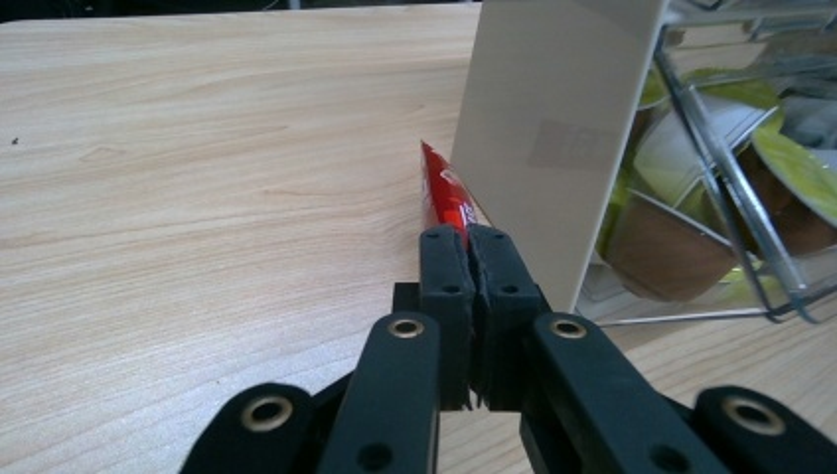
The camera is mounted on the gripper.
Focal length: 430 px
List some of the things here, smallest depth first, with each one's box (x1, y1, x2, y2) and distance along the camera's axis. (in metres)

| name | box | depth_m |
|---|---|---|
| brown pudding cup | [736, 146, 837, 257] | 0.143 |
| red packet | [422, 142, 478, 247] | 0.152 |
| brown pudding cup | [602, 192, 736, 302] | 0.159 |

